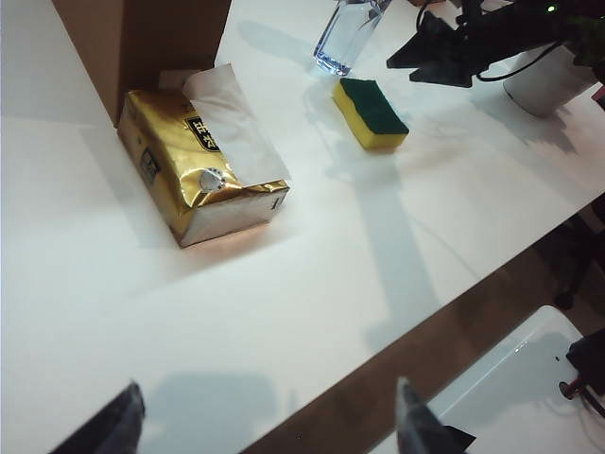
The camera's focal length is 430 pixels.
Input: Toward which side of the image, left or right, must the tissue pack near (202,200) move to be horizontally centred?
Output: right
Input: Vertically in the frame, which direction is the brown cardboard box near (127,40) from the tissue pack: down or up?
Output: up
Input: The gripper stays where it is. In which sideways direction in the picture should the brown cardboard box near (127,40) be moved to line up with it?
Output: right
